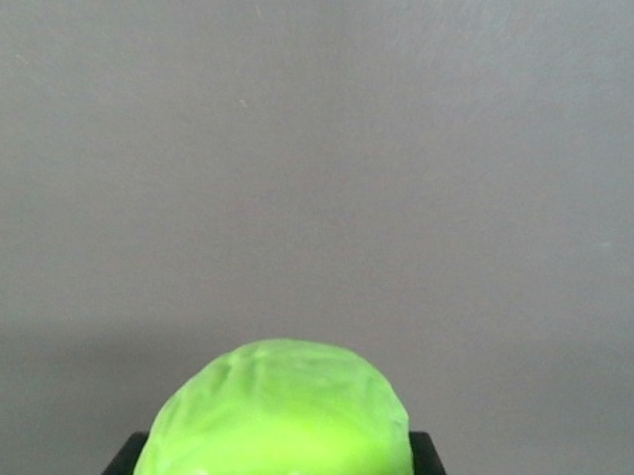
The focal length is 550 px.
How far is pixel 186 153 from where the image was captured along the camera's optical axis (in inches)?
16.24

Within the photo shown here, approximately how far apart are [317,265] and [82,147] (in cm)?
19.8

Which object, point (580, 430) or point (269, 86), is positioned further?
point (580, 430)

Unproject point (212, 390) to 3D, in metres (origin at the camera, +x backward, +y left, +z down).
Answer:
(-0.147, 0.029, 0.042)

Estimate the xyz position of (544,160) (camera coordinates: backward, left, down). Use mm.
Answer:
(-413, -169, -57)

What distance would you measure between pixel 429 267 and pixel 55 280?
29.3cm

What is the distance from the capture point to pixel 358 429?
13.5 cm

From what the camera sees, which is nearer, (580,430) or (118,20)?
(118,20)

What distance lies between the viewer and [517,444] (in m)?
0.443

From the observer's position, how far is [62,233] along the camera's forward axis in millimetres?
420

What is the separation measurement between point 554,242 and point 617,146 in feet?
0.273

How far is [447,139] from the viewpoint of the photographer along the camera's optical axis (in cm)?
41.1

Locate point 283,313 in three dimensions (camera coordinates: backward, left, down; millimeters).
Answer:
(-428, 26, 60)

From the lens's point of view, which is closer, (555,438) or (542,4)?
(542,4)

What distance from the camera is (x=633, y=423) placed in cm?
44.1

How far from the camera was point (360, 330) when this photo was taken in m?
0.430

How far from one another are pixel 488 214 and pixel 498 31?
131mm

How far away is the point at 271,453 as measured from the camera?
125 mm

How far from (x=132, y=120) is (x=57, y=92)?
5.9 cm

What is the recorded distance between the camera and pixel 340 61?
40.4 centimetres

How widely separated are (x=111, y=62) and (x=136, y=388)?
25.3 cm
